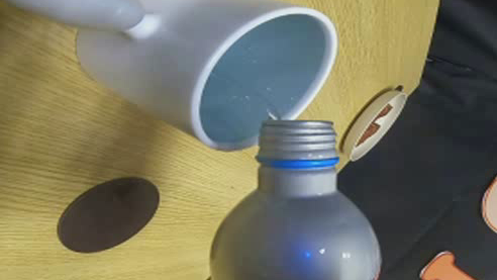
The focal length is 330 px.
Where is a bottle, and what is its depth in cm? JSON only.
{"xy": [295, 244], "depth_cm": 10.1}
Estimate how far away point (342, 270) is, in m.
0.102
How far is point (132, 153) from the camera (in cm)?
20.3
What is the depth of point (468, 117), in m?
0.758
